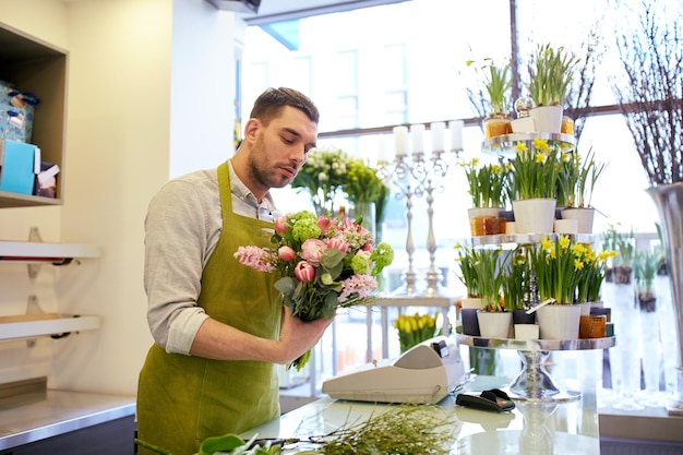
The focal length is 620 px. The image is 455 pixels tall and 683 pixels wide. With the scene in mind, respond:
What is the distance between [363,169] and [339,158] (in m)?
0.17

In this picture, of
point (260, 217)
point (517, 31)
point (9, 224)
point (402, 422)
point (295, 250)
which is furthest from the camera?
point (517, 31)

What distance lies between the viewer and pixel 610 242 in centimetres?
348

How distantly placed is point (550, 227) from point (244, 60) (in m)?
3.57

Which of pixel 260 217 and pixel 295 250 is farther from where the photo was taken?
pixel 260 217

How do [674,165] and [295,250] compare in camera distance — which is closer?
[295,250]

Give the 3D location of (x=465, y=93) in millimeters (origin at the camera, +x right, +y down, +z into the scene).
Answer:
(843, -914, 4238)

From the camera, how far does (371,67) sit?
4688 millimetres

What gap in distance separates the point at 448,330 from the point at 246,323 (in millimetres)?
1985

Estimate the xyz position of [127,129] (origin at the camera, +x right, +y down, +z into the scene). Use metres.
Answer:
(-1.01, -0.46, 2.94)

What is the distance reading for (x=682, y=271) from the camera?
9.35ft

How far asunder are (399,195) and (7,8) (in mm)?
2573

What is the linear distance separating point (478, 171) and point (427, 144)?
2.40m

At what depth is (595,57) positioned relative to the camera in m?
3.46

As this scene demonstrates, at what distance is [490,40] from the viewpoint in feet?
14.1

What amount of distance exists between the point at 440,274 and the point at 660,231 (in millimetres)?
1211

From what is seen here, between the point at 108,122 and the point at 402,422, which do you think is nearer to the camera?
the point at 402,422

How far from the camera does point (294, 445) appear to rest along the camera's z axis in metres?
1.32

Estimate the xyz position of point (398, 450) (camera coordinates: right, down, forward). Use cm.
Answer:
(10, 38, 107)

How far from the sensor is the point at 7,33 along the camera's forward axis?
233 centimetres

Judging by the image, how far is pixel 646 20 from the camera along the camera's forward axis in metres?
3.19

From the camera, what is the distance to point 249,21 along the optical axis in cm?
490

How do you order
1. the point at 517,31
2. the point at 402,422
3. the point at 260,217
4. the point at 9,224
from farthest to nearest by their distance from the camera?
the point at 517,31
the point at 9,224
the point at 260,217
the point at 402,422
